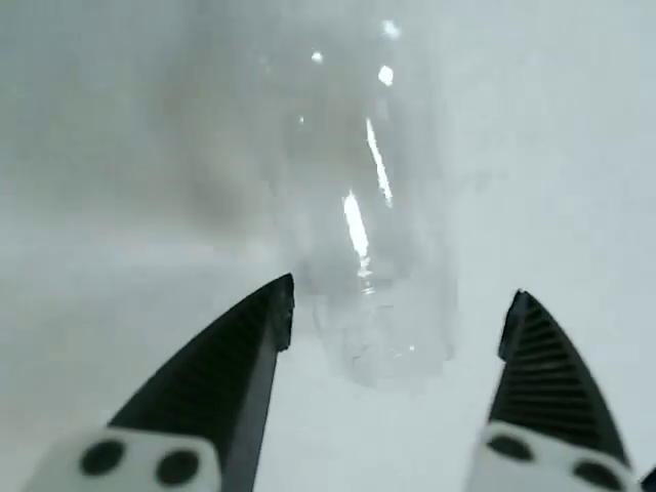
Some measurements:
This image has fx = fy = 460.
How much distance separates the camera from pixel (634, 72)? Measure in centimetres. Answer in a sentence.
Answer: The estimated depth of pixel (634, 72) from the camera is 17 centimetres.
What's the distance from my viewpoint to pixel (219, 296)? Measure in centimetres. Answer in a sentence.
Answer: Seen from the camera, pixel (219, 296) lies at a depth of 16 centimetres.
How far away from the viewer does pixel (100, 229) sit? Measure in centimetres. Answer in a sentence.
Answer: The camera sees pixel (100, 229) at a depth of 14 centimetres.
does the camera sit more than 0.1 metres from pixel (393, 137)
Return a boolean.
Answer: true
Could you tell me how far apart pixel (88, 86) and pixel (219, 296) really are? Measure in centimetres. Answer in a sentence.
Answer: Pixel (219, 296) lies at a distance from pixel (88, 86) of about 8 centimetres.
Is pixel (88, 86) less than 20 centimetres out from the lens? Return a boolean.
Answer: true
